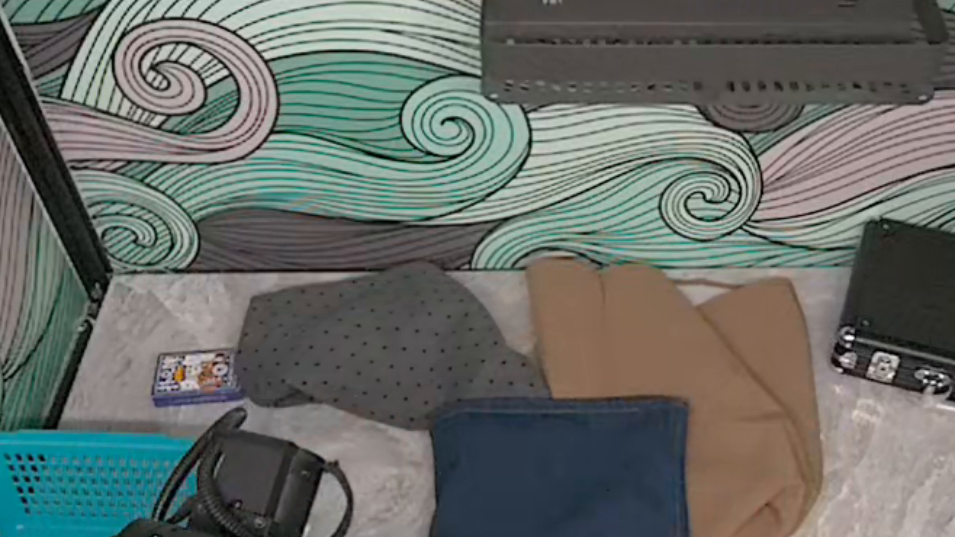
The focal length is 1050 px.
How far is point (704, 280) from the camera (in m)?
1.236
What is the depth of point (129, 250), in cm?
125.8
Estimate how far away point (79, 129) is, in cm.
113.0
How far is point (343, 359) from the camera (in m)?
1.087
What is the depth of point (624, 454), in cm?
102.1
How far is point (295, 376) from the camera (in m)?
1.074
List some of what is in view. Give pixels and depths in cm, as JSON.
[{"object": "small playing card box", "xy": [177, 378], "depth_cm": 111.5}]
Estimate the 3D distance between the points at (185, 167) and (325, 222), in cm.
16.4
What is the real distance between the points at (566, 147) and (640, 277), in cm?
17.6
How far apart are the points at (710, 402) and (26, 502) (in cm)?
67.1
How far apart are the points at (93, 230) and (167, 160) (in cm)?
13.9
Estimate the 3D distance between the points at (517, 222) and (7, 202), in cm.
54.0
